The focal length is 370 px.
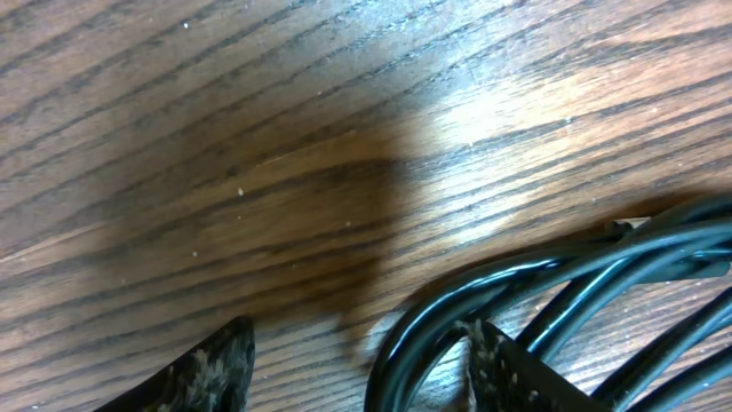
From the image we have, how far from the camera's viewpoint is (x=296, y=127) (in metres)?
0.083

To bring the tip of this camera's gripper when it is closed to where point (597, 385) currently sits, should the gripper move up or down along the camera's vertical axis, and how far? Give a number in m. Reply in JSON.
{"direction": "down", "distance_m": 0.020}

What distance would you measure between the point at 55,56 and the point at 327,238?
0.225ft

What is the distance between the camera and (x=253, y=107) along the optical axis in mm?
81

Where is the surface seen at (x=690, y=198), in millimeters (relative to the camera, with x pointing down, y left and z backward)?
(-2, -85, -96)

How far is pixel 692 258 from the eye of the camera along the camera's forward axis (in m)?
0.094

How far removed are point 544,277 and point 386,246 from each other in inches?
1.59

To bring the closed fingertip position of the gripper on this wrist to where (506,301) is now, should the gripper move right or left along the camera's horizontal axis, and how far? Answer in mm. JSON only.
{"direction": "right", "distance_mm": 37}

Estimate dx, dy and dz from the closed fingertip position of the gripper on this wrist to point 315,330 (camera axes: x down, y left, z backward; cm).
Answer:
(-0.1, 1.3, -0.3)

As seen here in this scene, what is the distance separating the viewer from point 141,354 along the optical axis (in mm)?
95

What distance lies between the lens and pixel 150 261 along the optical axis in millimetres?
89

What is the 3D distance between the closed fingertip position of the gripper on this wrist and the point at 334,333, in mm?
8

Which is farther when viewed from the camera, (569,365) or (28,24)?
(569,365)

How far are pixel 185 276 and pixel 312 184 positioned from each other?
0.128 ft

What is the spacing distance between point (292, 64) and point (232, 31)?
0.045ft

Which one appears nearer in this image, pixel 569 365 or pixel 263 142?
pixel 263 142

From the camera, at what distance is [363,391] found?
0.343 feet

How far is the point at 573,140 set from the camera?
8.9cm

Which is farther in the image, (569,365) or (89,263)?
(569,365)

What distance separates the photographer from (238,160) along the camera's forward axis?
8.4cm

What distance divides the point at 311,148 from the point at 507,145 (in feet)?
0.152

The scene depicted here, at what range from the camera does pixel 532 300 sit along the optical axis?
10.0 centimetres

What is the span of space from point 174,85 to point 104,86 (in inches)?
0.57

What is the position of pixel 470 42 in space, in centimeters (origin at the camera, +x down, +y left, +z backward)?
(-3.6, -2.3, -8.1)

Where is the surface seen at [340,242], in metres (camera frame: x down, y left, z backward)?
(0.008, 0.007, -0.092)
